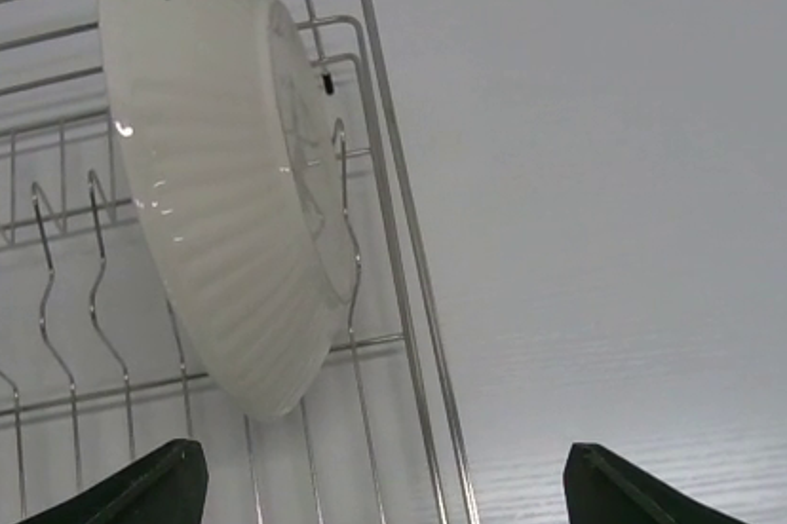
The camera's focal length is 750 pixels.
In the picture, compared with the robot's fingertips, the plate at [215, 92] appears higher.
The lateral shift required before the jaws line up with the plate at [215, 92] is 5.2cm to the left.
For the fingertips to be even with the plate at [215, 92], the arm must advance 13.6cm.
